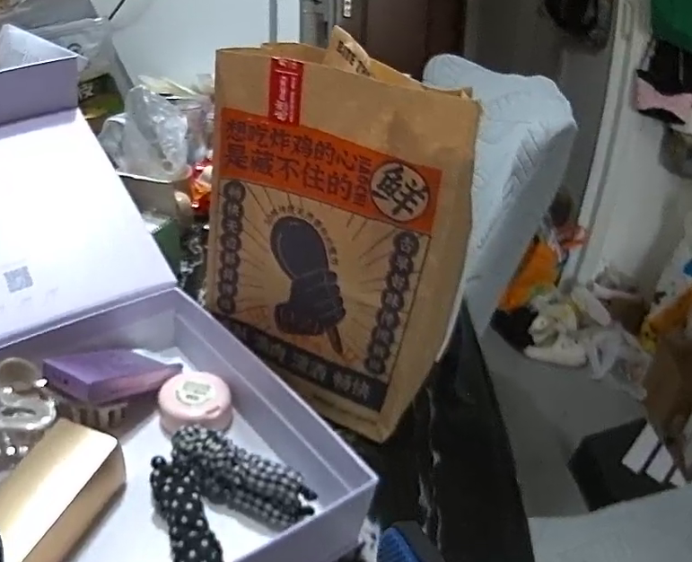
At what distance from the camera does point (219, 97) appear? Tell me briefly.
The camera is 312 millimeters from point (219, 97).
At what distance from the camera does point (397, 508) appear? Tell me briefly.
The camera is 323 millimeters from point (397, 508).
At what distance from the camera does point (104, 557) appear? Tell me briefly.
The camera is 253 millimeters from point (104, 557).
At what distance from the camera does point (548, 514) appear? Tell me briefly.
The camera is 1219 millimeters from point (548, 514).
At what distance from the camera does point (635, 150) appear? Tell me briefly.
The camera is 1745 millimeters from point (635, 150).
At what distance from the camera does point (423, 366) appear? Tell me briefly.
The camera is 360 millimeters from point (423, 366).
